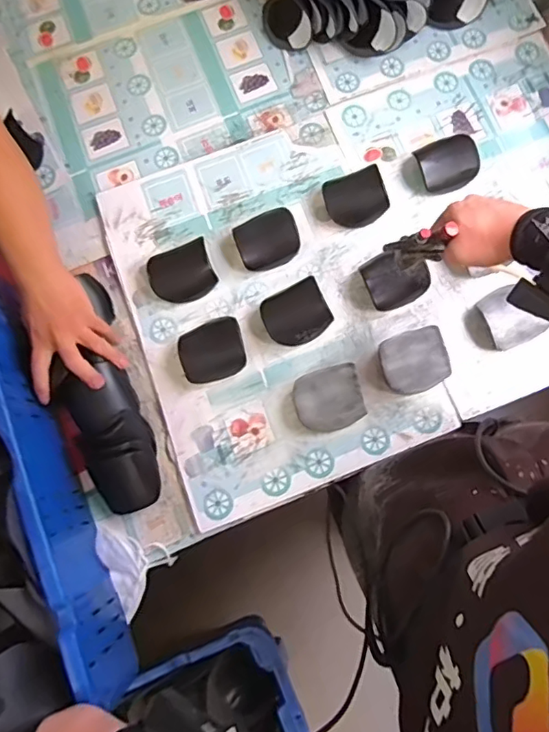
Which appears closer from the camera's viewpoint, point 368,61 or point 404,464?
point 404,464

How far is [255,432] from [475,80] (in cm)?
65.7

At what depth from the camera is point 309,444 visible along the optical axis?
75.9 cm

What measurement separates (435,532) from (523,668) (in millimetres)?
201

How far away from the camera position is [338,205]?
2.455ft

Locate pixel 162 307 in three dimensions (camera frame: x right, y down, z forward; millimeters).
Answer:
(-162, -93, 814)

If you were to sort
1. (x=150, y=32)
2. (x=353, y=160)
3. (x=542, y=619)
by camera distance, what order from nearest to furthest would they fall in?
(x=542, y=619), (x=353, y=160), (x=150, y=32)

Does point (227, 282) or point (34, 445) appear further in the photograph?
point (227, 282)

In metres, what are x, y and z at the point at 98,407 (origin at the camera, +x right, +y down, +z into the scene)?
(-0.235, 0.051, 0.775)

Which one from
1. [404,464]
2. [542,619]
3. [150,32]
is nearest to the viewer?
[542,619]

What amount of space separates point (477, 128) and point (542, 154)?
0.11 metres

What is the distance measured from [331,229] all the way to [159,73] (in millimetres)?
410

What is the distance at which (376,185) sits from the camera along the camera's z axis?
74.3 cm

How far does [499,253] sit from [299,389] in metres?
0.34

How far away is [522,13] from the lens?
78.2cm

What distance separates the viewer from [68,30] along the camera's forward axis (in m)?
0.91

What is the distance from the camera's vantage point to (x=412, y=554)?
499mm

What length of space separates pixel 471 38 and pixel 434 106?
0.14 metres

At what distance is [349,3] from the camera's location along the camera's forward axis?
2.432ft

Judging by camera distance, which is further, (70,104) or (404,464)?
(70,104)

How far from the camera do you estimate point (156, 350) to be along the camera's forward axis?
0.81 meters

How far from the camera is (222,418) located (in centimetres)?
78.4

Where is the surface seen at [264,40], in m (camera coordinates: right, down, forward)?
(-0.016, -0.558, 0.850)
